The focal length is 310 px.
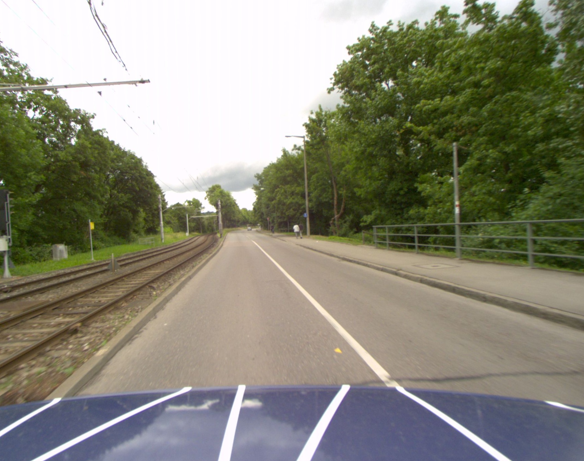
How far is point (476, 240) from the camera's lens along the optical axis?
1203cm

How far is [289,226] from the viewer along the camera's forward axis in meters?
61.7

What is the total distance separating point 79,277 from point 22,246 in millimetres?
9552

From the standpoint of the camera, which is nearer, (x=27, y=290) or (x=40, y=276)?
(x=27, y=290)

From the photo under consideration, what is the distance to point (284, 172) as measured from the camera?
43.1 metres

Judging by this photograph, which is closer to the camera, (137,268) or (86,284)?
(86,284)

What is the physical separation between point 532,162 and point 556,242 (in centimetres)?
486

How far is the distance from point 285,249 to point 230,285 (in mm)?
11512

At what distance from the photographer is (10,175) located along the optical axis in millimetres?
13909

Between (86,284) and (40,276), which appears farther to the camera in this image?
(40,276)

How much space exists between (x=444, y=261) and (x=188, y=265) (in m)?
10.5

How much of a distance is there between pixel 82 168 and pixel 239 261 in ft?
54.8

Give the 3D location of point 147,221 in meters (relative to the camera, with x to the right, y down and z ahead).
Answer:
(-27.82, -1.69, 55.19)

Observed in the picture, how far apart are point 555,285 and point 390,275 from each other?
139 inches

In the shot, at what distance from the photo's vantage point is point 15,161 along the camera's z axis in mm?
13414

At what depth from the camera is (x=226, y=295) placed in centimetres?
756

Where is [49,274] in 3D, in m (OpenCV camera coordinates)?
(-10.56, 1.93, 11.82)

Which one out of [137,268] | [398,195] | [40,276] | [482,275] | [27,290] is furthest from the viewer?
[398,195]

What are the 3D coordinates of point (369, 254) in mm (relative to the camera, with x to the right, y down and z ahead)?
(3322, 1069, 14570)

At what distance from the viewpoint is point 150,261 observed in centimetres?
1771

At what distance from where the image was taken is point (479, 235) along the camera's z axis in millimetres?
12600

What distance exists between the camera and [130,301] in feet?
23.0

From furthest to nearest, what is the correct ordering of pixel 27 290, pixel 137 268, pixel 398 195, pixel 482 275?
pixel 398 195 → pixel 137 268 → pixel 27 290 → pixel 482 275
